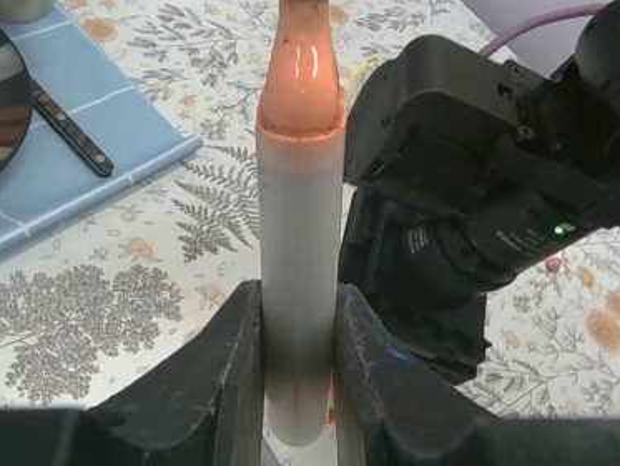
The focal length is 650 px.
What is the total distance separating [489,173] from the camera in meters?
0.27

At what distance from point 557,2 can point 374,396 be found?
805mm

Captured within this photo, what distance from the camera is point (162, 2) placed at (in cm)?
59.7

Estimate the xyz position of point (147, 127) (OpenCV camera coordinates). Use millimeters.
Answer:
(-127, -82, 506)

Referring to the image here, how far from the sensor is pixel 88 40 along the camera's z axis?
53.2 centimetres

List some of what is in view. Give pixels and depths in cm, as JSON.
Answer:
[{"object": "orange pen", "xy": [300, 190], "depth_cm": 10.3}]

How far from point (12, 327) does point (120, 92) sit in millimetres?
213

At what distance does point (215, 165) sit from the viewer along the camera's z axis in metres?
0.51

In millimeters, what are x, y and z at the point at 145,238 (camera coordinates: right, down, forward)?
(-115, 4, 454)

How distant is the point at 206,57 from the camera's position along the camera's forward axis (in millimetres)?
577

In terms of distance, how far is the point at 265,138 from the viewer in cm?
10.0

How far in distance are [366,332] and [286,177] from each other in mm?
30

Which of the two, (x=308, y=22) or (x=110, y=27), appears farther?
(x=110, y=27)

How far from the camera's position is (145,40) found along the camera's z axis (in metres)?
0.56

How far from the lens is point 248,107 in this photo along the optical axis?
56.3cm

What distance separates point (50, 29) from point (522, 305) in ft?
1.49

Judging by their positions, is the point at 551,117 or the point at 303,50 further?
the point at 551,117

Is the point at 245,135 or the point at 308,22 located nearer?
the point at 308,22
